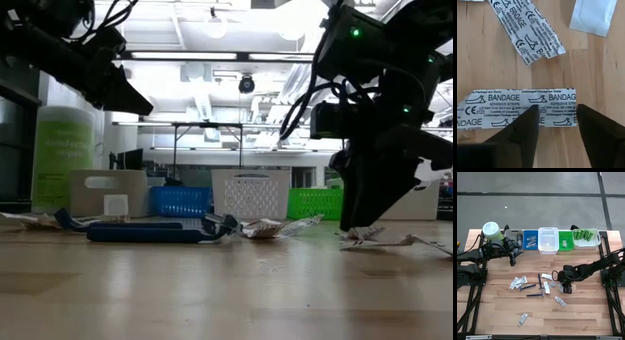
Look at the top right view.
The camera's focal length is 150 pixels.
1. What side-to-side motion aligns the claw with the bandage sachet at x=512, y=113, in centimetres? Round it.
3 centimetres left
